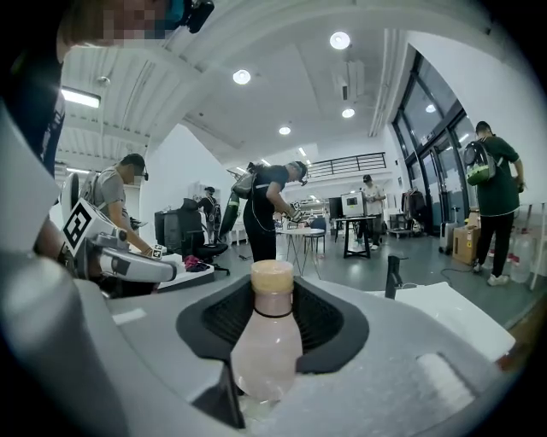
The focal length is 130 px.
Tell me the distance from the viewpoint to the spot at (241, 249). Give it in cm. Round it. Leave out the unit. 343
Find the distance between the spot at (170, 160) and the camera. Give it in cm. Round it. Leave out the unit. 222
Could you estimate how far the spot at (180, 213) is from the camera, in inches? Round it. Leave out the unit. 63
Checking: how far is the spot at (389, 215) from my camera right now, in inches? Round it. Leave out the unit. 162
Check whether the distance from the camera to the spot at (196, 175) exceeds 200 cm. yes
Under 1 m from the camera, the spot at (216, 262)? no
